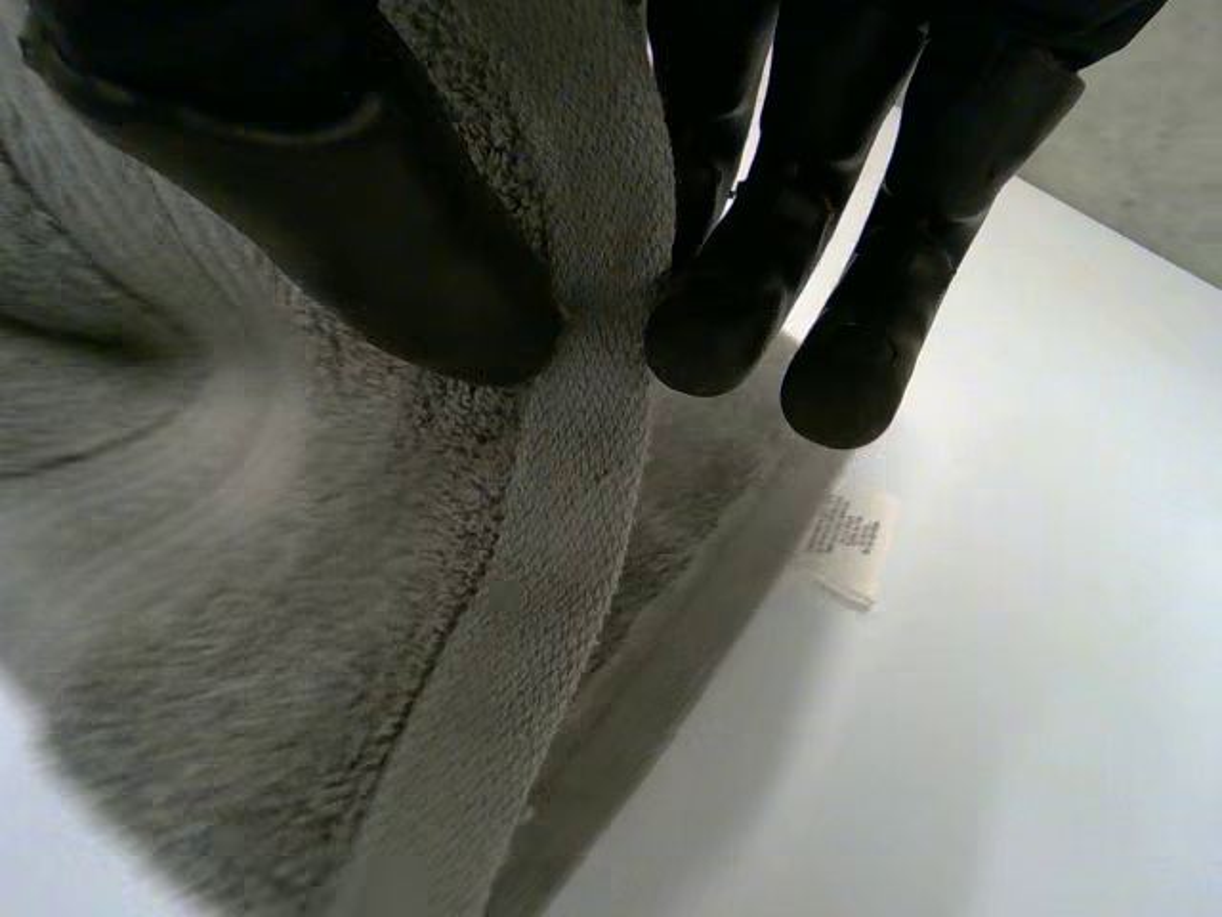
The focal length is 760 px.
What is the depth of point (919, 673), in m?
0.19
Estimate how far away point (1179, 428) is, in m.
0.33
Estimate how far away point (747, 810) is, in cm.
15.5
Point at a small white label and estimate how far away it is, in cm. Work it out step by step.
Location: (846, 545)
Edges: (809, 533), (885, 553)
Span in the image = sqrt((885 - 809)^2 + (553 - 533)^2) = 79 px
True span: about 2.4 cm
Depth = focal length * true span / span in the image = 760 * 2.4 / 79 = 23.1 cm
